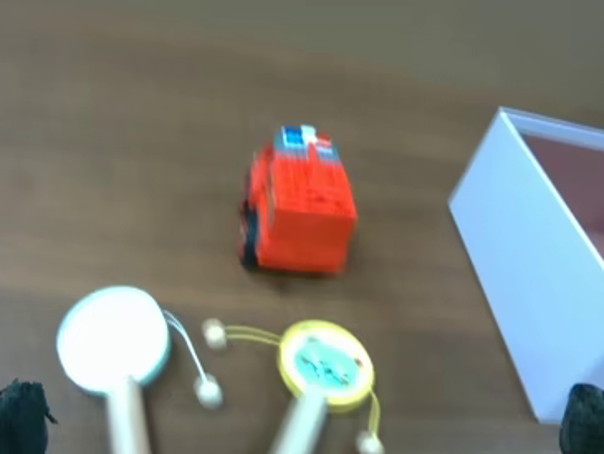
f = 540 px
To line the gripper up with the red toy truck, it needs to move 0.5 cm left.
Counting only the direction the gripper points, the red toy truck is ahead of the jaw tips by 18.9 cm.
